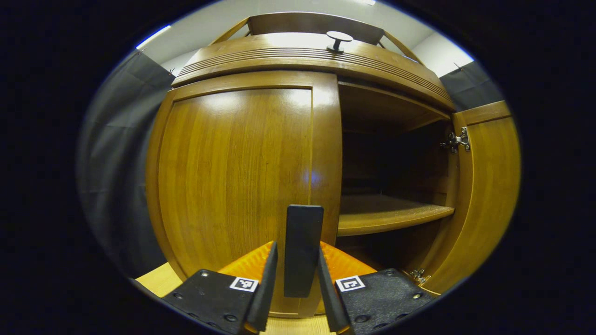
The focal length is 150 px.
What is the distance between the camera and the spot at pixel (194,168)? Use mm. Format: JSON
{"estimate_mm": 149}
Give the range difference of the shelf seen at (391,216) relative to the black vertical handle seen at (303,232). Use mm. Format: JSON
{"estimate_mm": 94}
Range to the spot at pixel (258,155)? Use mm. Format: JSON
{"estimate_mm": 151}
